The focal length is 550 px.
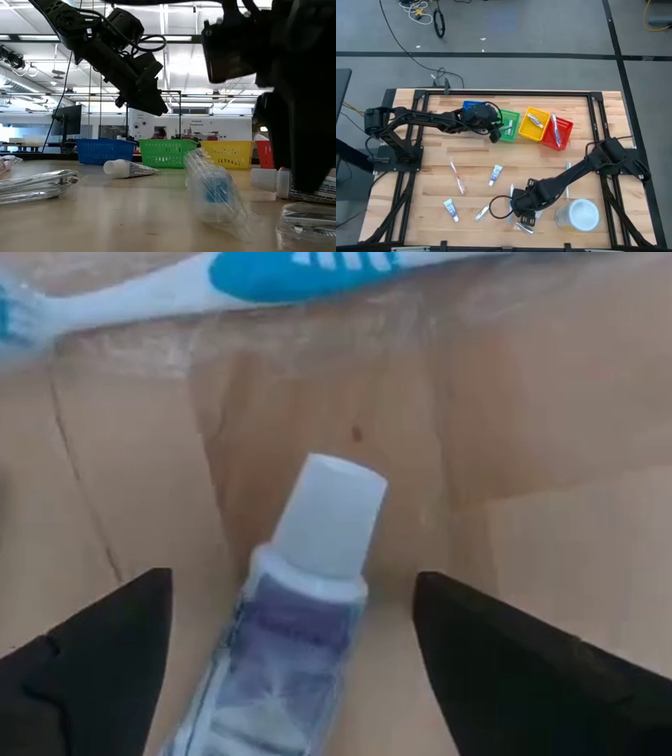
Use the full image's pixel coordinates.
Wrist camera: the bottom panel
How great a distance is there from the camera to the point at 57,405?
10.6 centimetres

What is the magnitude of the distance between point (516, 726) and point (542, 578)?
0.045 metres

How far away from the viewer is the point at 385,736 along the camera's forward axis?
0.122m

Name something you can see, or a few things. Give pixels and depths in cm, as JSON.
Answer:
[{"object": "white cap", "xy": [311, 543], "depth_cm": 10.1}, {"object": "blue-and-white toothbrush", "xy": [274, 259], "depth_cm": 9.3}]

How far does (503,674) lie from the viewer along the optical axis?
0.079 m

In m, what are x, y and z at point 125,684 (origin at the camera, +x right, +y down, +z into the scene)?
(-0.030, 0.026, 0.075)

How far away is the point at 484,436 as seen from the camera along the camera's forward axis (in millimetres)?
110

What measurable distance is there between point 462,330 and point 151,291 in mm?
59

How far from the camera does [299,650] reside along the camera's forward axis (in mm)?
101

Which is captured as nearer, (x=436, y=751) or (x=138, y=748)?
(x=138, y=748)

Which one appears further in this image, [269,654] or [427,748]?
[427,748]

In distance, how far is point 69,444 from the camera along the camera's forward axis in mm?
108

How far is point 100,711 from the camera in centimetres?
6.6

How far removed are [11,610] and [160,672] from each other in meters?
0.048

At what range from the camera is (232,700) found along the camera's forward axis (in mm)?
101

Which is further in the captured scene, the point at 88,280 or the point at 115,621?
the point at 88,280

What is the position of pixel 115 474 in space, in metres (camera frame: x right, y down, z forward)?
(-0.047, -0.006, 0.109)

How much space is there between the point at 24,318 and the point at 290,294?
0.051 metres
